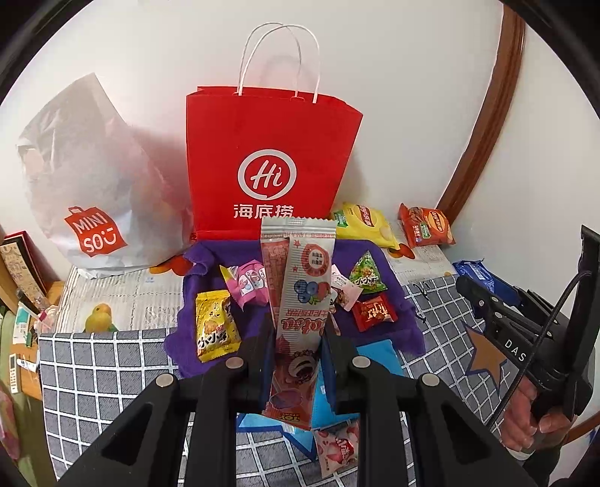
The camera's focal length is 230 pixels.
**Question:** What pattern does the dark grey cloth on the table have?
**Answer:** A white grid of squares

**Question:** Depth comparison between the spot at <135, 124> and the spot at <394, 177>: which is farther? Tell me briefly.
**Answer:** That's the spot at <394, 177>.

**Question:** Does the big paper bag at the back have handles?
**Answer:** Yes, white ones

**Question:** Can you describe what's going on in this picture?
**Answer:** A black gripper holds a long pink snack packet above a purple cloth scattered with colourful small packets, with a red paper bag and a white Miniso bag standing behind and a hand holding a black device on the right.

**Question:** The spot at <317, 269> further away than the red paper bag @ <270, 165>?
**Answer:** no

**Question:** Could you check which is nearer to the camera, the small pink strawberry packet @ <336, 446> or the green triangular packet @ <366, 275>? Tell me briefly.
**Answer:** Looks like the small pink strawberry packet.

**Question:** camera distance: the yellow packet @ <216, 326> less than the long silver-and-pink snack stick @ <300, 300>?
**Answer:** no

